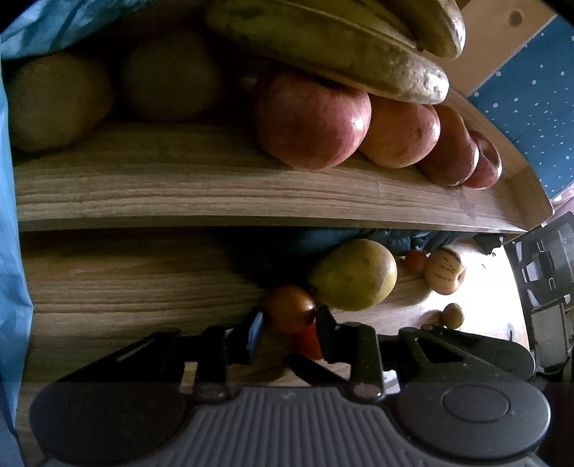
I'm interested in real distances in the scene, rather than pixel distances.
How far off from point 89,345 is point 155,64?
155 mm

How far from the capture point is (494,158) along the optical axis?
20.7cm

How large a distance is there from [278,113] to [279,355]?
143 millimetres

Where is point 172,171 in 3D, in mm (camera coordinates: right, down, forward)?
(-55, -36, 113)

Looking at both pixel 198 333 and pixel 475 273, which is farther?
pixel 475 273

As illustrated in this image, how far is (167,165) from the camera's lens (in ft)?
0.37

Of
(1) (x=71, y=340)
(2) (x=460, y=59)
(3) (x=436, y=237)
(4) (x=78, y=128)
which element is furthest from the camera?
(3) (x=436, y=237)

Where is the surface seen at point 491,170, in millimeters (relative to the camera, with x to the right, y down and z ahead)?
(206, -81, 205)

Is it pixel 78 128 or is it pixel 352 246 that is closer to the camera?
pixel 78 128

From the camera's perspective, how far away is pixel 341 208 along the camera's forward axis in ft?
0.49

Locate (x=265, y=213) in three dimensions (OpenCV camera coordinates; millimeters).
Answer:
(-12, -17, 127)

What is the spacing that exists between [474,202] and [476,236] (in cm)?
12.9

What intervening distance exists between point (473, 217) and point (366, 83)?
0.22m

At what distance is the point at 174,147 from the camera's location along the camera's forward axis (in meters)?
0.12

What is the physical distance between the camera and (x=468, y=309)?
10.88 inches

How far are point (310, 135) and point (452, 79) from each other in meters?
0.20

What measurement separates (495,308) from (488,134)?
0.833 feet

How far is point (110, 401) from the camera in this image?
0.05 metres

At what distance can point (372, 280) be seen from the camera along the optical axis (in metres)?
0.16

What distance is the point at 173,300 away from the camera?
0.501 ft

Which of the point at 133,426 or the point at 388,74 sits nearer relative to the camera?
the point at 133,426

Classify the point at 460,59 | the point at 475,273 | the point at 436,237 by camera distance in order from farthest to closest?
the point at 475,273
the point at 436,237
the point at 460,59

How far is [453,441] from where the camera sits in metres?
0.04
